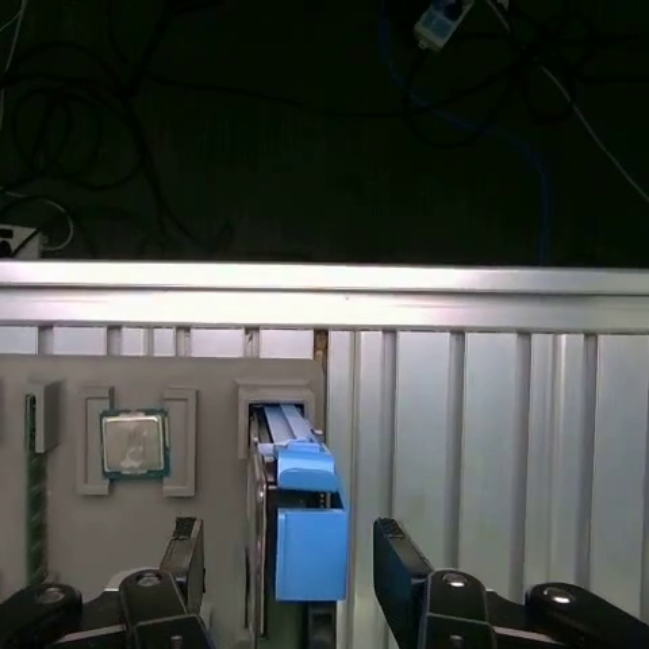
Does the processor chip fit in 0.6 inches of space side to side? (Y/N)
N.
Which is closest to the camera between the disk and the processor chip? Answer in a sentence.
Comparing the disk with the processor chip, the nearer to the camera is the disk.
The processor chip at (134, 444) from the grey holder tray at (18, 386), distance? Answer in a sentence.
The processor chip and the grey holder tray sit about 3 inches from each other.
Say the depth of the grey holder tray. Answer in a sentence.
In this image, the depth of the grey holder tray is roughly 12 inches.
